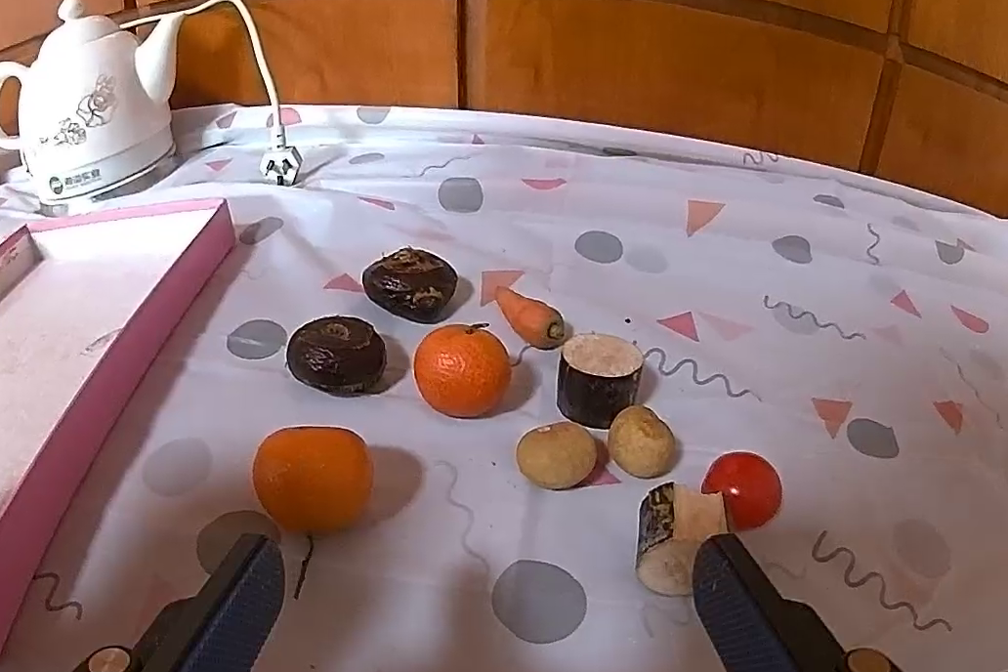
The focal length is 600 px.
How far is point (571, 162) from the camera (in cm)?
46.4
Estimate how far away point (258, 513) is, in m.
0.203
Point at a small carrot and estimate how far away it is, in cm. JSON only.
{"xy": [535, 320], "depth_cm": 28.5}
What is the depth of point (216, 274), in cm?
33.1
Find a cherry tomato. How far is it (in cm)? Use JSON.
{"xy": [746, 480], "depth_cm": 20.0}
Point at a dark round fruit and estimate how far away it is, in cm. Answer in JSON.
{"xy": [334, 356], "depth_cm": 24.4}
